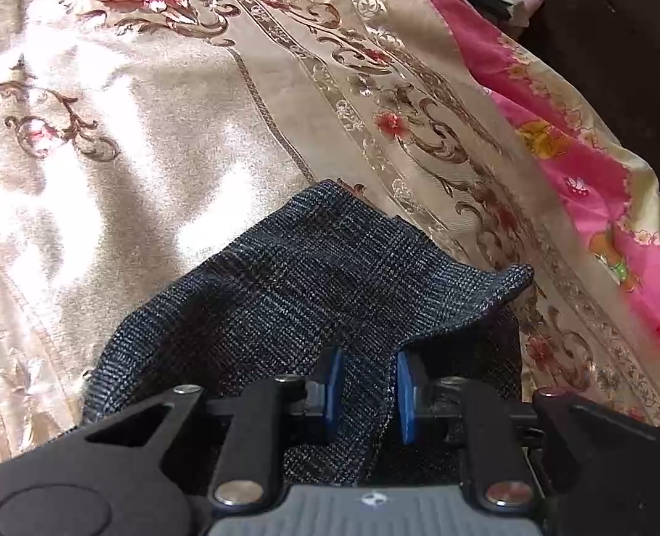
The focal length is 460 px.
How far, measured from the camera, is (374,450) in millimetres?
144

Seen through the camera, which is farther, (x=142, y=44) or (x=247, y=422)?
(x=142, y=44)

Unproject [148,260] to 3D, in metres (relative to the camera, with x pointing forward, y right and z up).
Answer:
(0.205, -0.085, 0.003)

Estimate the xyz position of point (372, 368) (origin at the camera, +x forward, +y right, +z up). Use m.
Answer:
(0.161, 0.015, -0.036)

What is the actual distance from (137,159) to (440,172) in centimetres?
20.0

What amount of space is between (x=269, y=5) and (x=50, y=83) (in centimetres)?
22.1

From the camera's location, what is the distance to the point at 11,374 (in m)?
0.146

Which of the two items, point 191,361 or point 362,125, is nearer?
point 191,361

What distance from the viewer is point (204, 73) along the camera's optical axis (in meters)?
0.290

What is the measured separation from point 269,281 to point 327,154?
0.142 m

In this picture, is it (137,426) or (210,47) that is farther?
(210,47)

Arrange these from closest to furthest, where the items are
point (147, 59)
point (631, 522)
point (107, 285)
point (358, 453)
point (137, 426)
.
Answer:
point (631, 522) < point (137, 426) < point (358, 453) < point (107, 285) < point (147, 59)

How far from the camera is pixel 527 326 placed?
10.76 inches

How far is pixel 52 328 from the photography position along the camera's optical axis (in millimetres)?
164

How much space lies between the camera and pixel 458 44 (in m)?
0.405

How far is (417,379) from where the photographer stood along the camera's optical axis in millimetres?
109

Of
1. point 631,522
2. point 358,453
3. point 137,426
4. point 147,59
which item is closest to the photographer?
point 631,522

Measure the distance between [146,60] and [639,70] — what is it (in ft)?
2.110

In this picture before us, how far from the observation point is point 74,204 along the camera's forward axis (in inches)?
8.10

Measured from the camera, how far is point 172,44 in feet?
0.982

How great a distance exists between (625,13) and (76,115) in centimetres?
68.8

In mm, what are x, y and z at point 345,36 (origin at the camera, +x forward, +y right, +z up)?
(372, 10, 204)

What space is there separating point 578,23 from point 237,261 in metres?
0.665
